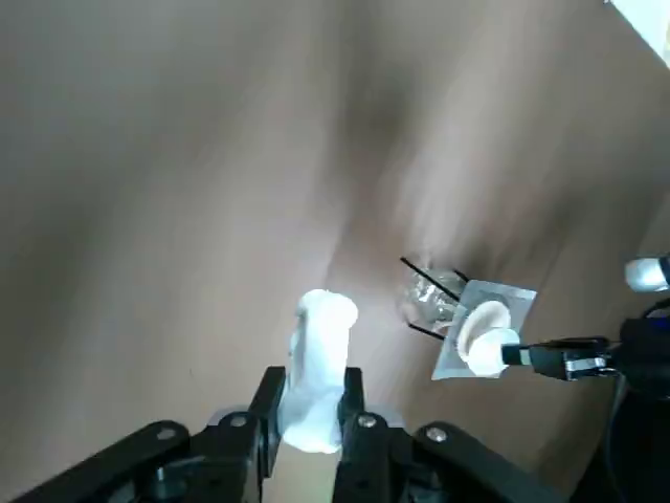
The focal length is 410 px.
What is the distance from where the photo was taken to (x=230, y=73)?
0.390 m

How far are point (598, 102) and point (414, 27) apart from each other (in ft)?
1.227

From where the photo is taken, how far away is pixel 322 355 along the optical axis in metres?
0.142

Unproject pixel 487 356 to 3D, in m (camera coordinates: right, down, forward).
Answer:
(0.176, 0.116, 0.474)

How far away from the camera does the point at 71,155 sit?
35.2cm

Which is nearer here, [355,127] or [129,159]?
[129,159]

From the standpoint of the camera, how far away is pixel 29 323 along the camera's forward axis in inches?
14.78

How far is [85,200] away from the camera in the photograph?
366mm

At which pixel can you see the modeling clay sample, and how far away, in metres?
(319, 367), 0.141 metres

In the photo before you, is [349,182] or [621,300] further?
[621,300]

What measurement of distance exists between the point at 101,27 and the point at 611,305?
0.984 m

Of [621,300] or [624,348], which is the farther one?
[621,300]

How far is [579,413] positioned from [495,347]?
2.161 ft

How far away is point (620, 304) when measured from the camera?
0.872m

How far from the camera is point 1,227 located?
1.130 feet

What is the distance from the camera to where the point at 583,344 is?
1.230 feet

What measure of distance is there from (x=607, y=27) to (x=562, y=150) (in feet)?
0.600

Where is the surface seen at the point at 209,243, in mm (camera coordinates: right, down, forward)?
(-135, -15, 431)
